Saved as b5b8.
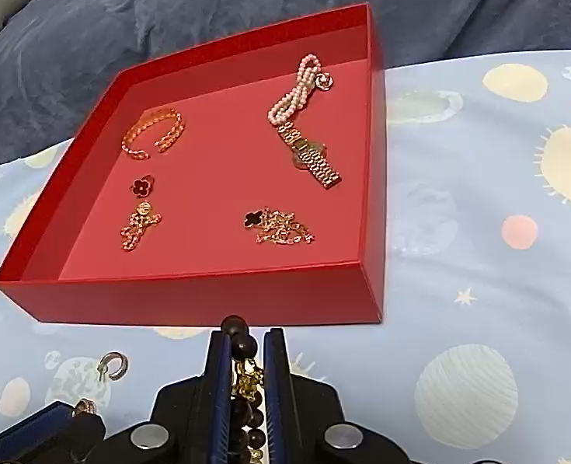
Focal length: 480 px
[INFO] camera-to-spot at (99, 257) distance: 0.33 metres
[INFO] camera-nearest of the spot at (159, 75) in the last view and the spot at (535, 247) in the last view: the spot at (535, 247) in the last view
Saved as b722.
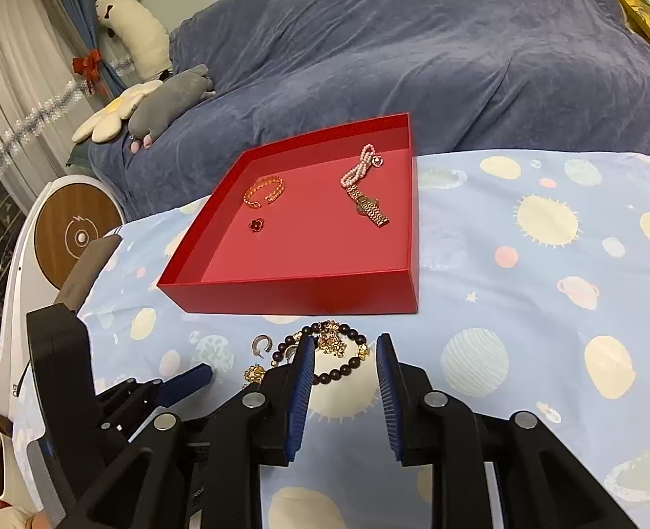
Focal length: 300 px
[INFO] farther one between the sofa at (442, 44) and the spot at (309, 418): the sofa at (442, 44)
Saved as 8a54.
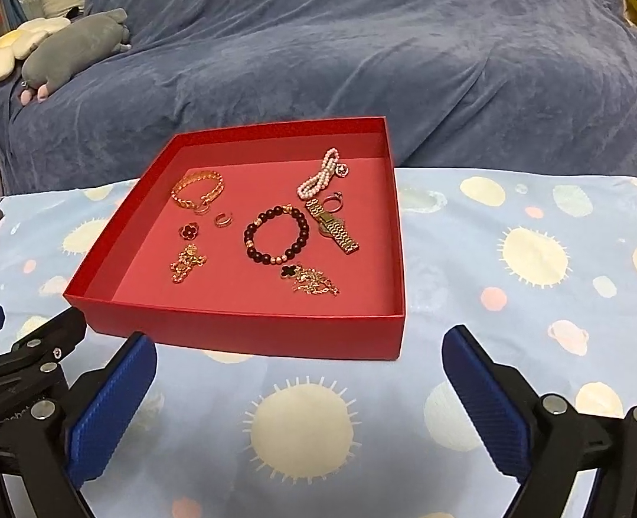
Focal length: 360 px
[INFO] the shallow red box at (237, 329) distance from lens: 0.21 metres
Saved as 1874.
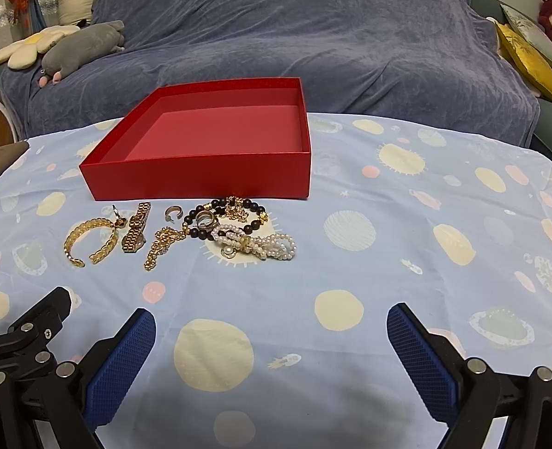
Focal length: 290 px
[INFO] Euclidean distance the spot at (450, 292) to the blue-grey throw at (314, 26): 1.13 metres
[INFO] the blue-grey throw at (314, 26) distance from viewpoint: 0.94 metres
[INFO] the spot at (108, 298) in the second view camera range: 0.38 metres
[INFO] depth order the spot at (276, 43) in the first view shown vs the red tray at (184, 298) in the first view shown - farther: the spot at (276, 43) in the first view shown
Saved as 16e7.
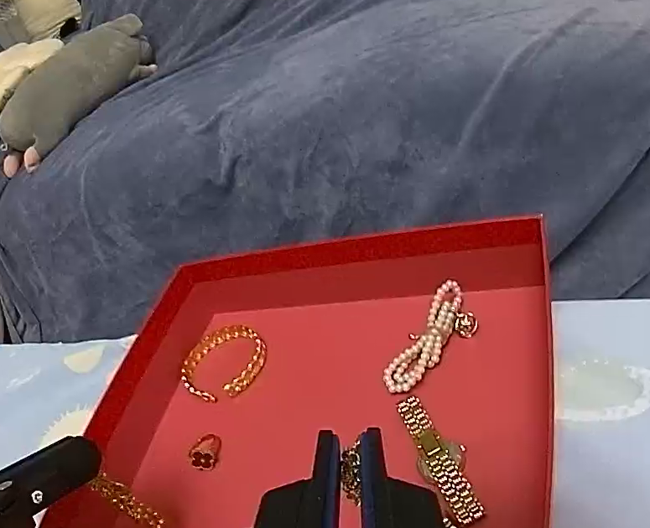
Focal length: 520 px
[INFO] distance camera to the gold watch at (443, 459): 0.21 metres
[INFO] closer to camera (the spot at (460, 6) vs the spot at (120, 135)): the spot at (460, 6)
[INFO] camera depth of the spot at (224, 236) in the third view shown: 0.32 metres
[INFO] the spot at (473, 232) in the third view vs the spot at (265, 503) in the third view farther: the spot at (473, 232) in the third view
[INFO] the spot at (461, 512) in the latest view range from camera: 0.19 metres
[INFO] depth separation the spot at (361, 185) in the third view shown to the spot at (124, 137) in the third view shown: 0.45 metres
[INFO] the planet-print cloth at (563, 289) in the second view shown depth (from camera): 0.17 metres
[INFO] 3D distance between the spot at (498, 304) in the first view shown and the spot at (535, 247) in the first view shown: 0.04 metres
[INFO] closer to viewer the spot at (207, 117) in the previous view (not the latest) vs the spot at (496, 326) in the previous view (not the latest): the spot at (496, 326) in the previous view (not the latest)
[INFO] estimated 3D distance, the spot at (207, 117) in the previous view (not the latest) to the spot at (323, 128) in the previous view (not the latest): 0.18 metres
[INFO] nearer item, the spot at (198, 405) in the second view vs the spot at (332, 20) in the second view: the spot at (198, 405) in the second view
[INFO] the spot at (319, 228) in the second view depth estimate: 0.31 metres
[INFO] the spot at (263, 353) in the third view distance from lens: 0.23 metres
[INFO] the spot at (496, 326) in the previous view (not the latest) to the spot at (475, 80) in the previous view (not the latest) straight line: 0.96 metres
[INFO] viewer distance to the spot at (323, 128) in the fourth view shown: 0.38 metres
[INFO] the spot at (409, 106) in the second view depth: 0.64 metres
